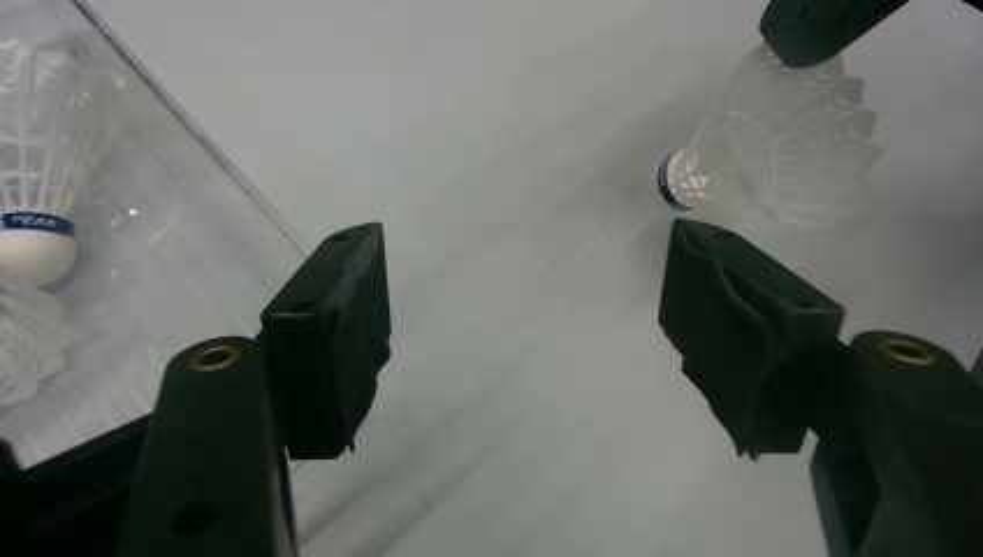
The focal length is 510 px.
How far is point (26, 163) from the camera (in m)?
0.17
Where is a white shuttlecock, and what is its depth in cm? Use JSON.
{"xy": [780, 156], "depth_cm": 18.3}
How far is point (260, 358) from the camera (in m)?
0.07
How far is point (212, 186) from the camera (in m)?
0.23
